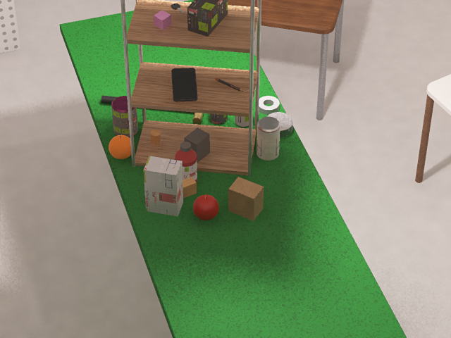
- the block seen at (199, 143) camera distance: 3.69 m
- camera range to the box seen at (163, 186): 3.52 m
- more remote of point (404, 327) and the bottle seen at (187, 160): point (404, 327)
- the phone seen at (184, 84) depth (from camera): 3.62 m
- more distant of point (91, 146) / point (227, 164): point (91, 146)
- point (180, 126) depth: 3.85 m
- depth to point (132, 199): 3.64 m
